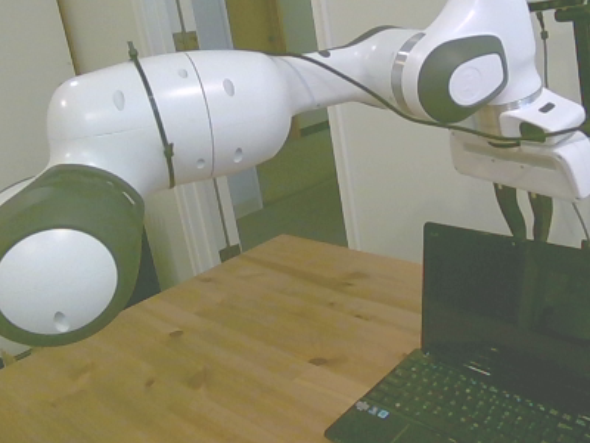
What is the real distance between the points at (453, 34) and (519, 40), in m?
0.082
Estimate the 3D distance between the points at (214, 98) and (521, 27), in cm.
33.5
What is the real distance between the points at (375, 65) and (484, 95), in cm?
12.5
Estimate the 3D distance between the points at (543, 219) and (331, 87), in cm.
30.6
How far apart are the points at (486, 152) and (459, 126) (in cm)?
4.8
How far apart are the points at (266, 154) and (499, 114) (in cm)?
28.1
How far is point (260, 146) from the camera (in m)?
0.485
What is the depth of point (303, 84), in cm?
61.3
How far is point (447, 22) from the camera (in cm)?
59.2
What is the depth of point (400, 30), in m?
0.647
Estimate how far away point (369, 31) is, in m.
0.681
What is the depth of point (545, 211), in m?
0.710
